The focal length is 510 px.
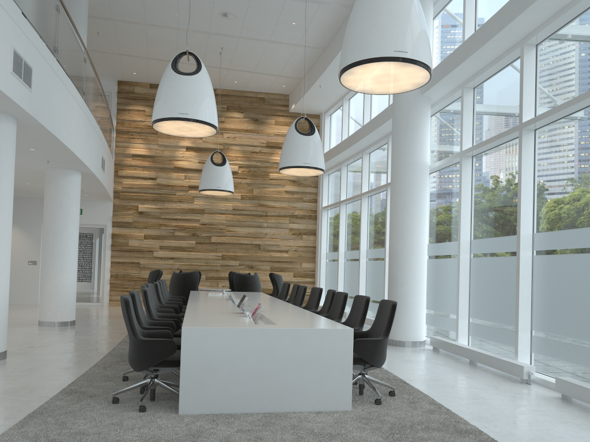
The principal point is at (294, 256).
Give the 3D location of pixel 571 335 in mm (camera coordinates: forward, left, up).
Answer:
(5673, -3074, -877)

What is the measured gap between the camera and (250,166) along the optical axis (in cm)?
1570

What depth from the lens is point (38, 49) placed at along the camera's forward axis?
21.8 ft

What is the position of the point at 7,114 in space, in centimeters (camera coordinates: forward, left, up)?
(642, 361, 178)

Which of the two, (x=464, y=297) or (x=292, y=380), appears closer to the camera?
(x=292, y=380)

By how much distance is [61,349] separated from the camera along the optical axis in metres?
7.33

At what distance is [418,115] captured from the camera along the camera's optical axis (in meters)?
8.70

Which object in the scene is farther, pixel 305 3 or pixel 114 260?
pixel 114 260

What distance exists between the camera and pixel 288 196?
15867mm

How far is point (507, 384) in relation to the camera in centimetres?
591

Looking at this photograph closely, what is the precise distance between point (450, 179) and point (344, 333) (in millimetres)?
5173

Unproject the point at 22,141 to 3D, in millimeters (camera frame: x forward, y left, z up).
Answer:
(7868, 4201, 1774)

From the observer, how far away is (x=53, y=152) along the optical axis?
28.3 ft

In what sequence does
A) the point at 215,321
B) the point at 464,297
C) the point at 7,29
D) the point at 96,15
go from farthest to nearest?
the point at 96,15, the point at 464,297, the point at 7,29, the point at 215,321

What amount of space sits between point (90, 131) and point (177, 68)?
160 inches

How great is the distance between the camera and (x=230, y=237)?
51.0 feet

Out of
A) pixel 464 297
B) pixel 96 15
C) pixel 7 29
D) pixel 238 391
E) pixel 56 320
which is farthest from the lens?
pixel 96 15

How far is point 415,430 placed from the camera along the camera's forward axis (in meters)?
4.03

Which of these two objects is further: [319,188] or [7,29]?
[319,188]

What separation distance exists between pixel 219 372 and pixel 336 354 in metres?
1.03

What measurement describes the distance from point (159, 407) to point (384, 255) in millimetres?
7959

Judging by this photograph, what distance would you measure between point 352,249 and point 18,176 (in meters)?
8.14

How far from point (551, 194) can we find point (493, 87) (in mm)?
2234
